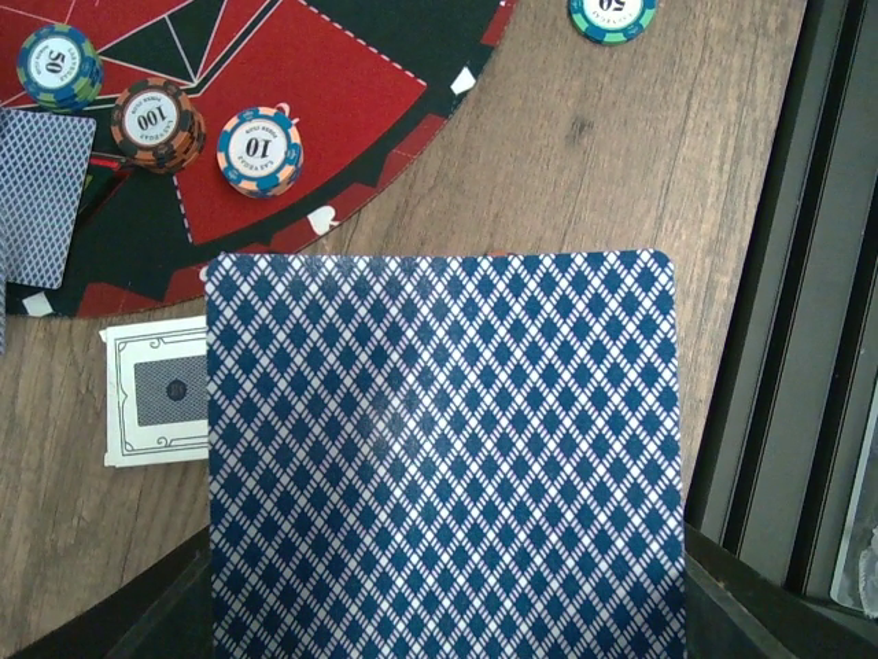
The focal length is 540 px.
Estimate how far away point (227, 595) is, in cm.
6.7
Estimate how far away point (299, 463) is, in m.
0.067
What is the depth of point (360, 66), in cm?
26.3
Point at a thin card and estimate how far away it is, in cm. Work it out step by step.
Position in the image: (157, 367)
Endpoints: (153, 323), (156, 463)
Apparent size = √((156 − 153)² + (463 − 323)²) = 140 px
Actual size ≈ 6.3 cm
Distance from the camera = focal length × actual size ÷ apparent size = 540 × 6.3 ÷ 140 = 24.3 cm
